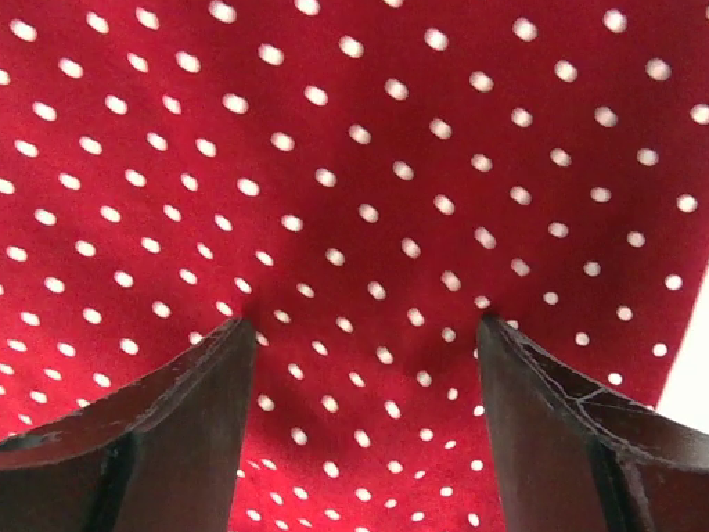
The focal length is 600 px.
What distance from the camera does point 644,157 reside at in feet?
0.402

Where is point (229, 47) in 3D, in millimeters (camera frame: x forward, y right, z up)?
(121, -25, 44)

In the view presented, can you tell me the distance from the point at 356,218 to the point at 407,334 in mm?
33

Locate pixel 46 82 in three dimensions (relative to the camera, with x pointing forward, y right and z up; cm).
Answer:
(13.0, -6.6, 4.0)

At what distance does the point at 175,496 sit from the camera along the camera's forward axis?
8.9 cm

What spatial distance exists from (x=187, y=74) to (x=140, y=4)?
0.051 feet

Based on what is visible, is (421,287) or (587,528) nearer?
(587,528)

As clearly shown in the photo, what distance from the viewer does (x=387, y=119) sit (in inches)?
4.86

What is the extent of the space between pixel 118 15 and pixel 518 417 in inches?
4.37

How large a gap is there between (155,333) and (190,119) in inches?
2.33

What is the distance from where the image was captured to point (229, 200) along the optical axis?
5.38 inches

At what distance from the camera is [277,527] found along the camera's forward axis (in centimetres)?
18.3

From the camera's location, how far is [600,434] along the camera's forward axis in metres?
0.077

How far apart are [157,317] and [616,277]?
0.372 feet

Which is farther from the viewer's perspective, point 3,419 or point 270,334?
point 3,419

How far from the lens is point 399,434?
16.0cm

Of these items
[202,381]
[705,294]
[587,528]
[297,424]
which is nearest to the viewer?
[587,528]

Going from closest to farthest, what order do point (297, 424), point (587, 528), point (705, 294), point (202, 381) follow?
point (587, 528) < point (202, 381) < point (705, 294) < point (297, 424)

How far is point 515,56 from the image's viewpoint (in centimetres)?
11.6

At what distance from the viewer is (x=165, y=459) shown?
0.086m

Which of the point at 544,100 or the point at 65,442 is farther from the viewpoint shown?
the point at 544,100

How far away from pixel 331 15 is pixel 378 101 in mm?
19

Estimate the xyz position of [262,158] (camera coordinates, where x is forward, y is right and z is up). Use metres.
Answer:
(0.130, -0.020, 0.023)
